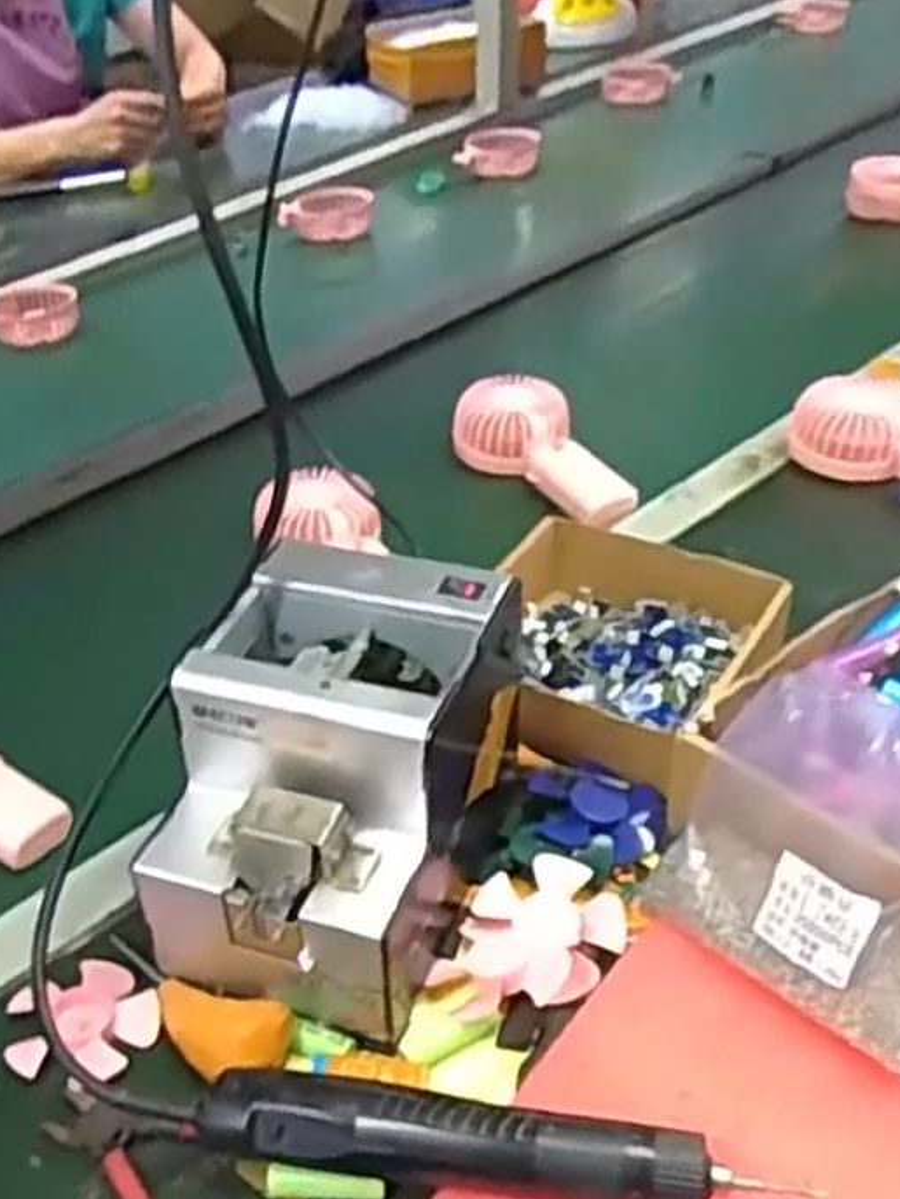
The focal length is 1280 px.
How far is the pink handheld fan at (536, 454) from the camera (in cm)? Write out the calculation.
Edges: (455, 405), (639, 496)
Actual size ≈ 15.3 cm
Apparent size = √((639 - 455)² + (496 - 405)²) = 205 px
Distance from the camera = focal length × actual size / apparent size = 1280 × 15.3 / 205 = 95.5 cm
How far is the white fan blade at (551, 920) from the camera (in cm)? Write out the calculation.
Edges: (459, 930), (629, 930)
Actual size ≈ 8.2 cm
Apparent size = 629 - 459 = 170 px
Distance from the camera = focal length × actual size / apparent size = 1280 × 8.2 / 170 = 61.7 cm
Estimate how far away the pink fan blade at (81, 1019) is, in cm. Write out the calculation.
Edges: (7, 1013), (160, 1013)
Actual size ≈ 7.3 cm
Apparent size = 160 - 7 = 153 px
Distance from the camera = focal length × actual size / apparent size = 1280 × 7.3 / 153 = 61.1 cm
